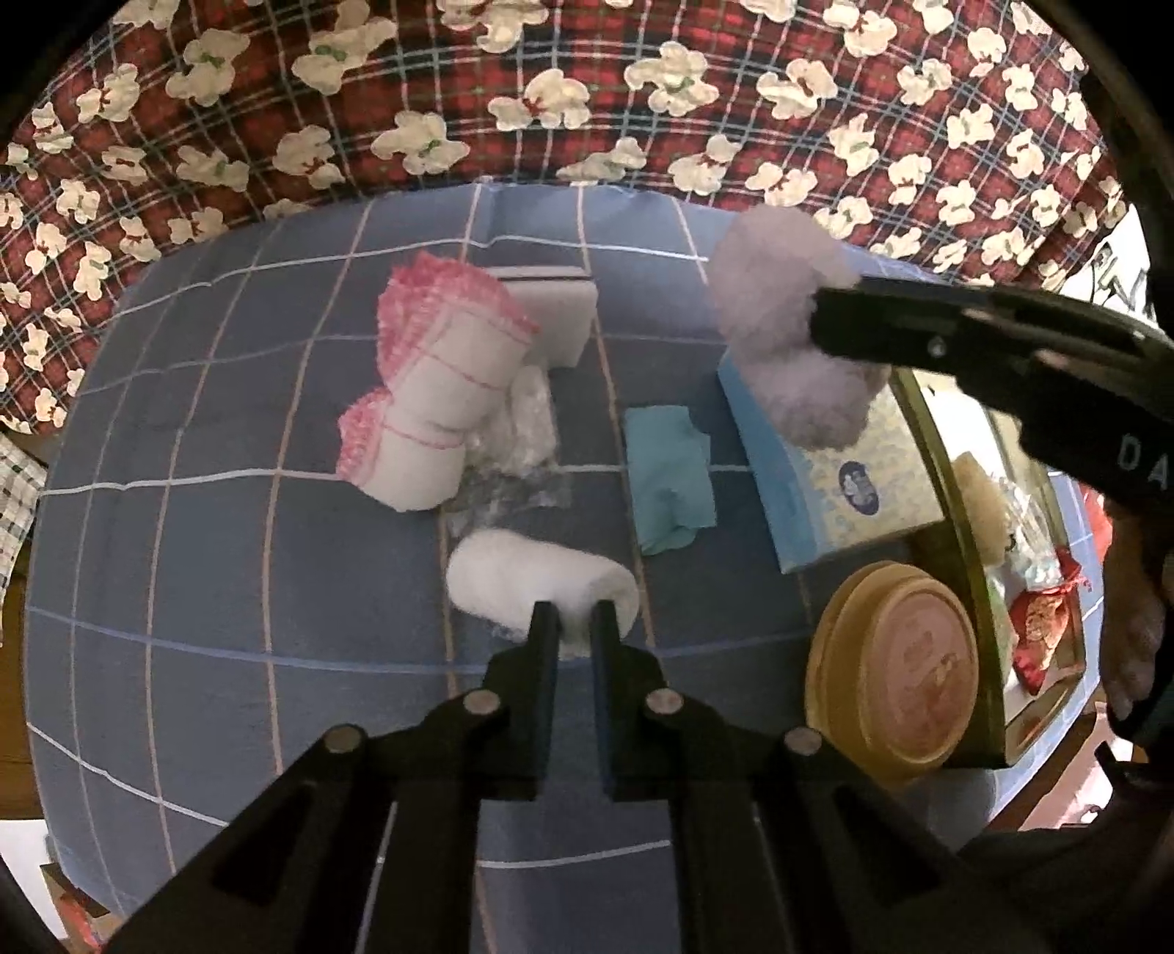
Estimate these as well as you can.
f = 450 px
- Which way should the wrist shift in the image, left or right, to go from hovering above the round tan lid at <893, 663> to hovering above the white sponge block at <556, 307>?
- left
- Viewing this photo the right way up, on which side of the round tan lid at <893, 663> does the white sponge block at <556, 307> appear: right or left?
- left
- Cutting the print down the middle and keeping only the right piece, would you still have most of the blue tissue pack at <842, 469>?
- yes
